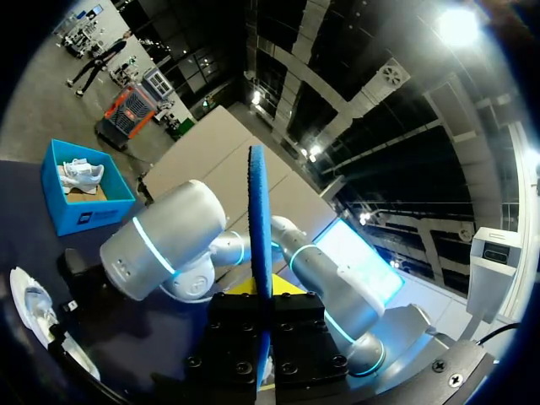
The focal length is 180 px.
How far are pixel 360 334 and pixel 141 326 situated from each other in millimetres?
570

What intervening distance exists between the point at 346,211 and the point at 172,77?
10.042 m

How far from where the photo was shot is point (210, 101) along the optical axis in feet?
23.431

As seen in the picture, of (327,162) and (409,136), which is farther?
(327,162)

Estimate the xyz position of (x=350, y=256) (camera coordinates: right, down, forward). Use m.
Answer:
(0.838, 0.502, 1.637)

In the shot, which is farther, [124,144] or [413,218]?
[413,218]

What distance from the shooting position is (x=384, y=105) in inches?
143.62

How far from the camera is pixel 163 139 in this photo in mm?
5617

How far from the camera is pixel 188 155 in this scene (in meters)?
2.346

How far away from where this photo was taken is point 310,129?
22.643 feet

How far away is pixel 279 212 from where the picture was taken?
2108 millimetres

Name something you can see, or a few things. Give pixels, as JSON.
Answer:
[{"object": "insole", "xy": [257, 229]}]

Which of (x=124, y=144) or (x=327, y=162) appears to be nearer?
(x=124, y=144)

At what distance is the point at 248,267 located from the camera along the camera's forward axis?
201.0cm

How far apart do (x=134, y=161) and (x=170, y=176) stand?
4.476 feet

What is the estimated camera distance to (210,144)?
2.349 metres

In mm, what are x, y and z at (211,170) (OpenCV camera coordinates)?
(-773, -487, 2305)

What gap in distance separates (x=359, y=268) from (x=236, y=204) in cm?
160.8
